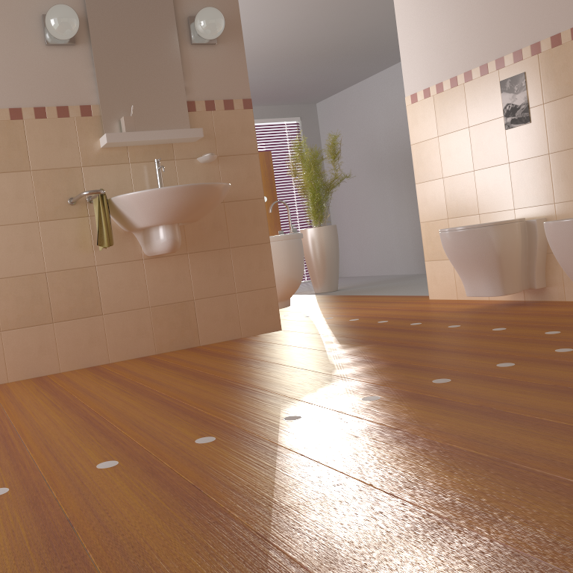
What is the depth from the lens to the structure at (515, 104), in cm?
369.6
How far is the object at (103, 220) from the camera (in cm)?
340.6
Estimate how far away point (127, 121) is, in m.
3.530
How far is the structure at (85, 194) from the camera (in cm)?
338.3
